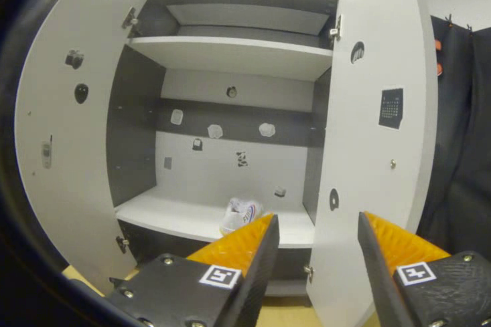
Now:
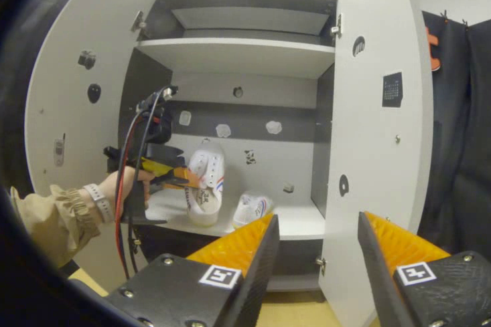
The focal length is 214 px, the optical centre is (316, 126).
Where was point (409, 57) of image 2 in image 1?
[413, 71]
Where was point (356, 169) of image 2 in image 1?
[348, 185]
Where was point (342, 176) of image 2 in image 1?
[333, 191]
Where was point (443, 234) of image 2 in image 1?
[435, 241]
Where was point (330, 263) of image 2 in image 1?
[317, 271]
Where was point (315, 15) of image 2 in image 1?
[314, 14]
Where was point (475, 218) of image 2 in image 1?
[468, 227]
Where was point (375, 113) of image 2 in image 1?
[372, 129]
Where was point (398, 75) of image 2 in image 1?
[399, 91]
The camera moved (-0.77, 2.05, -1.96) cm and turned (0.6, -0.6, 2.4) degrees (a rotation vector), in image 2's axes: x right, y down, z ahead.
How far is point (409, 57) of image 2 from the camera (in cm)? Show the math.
Match in image 1: (413, 71)
Lens distortion: too large to triangulate
Depth ≈ 17.6 cm
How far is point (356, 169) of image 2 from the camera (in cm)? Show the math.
Match in image 1: (348, 185)
Lens distortion: too large to triangulate
Depth ≈ 28.4 cm
